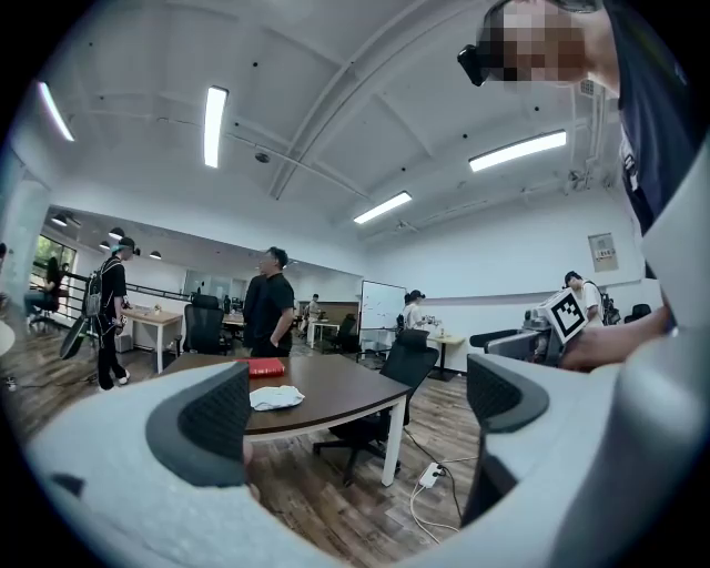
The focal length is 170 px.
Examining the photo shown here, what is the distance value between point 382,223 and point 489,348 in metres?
4.438

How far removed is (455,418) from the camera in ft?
4.761

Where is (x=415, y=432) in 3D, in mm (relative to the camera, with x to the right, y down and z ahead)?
(558, 1526, 1305)

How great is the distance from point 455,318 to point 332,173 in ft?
12.320

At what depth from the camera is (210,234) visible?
8.415ft

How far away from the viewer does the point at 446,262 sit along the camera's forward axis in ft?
10.997

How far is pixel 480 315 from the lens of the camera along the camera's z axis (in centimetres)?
271.9

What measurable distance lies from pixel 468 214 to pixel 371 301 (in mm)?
2766

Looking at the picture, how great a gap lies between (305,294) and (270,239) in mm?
3630

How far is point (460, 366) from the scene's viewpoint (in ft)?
9.283

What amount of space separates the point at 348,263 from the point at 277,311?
343.0 cm

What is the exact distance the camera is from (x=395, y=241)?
14.812 feet

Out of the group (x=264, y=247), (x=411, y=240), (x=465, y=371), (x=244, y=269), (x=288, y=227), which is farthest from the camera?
(x=244, y=269)

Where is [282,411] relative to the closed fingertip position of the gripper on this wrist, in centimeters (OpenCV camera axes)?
(-31.0, 44.9, 40.8)

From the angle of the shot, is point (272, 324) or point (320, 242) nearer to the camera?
point (272, 324)

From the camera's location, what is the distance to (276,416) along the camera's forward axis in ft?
1.565

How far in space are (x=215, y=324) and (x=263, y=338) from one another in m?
1.214

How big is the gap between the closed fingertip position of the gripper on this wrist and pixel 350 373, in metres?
1.074

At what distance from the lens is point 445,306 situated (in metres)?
3.291

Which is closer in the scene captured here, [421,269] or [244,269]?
[421,269]

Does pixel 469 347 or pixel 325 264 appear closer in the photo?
pixel 469 347

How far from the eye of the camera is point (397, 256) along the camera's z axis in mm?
4390

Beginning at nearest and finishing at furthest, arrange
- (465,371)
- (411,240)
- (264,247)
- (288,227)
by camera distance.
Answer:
(465,371) < (264,247) < (288,227) < (411,240)

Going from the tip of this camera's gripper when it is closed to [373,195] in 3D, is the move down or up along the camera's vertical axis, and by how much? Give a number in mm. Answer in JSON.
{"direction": "up", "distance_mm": 1843}

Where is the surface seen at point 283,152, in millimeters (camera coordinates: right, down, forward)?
(-1379, -2325, 2400)

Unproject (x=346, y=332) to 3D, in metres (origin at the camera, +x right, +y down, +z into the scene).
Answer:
(-0.359, 1.339, 4.297)

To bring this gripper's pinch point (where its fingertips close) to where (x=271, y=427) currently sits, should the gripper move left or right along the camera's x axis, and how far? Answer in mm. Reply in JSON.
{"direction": "left", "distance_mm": 305}
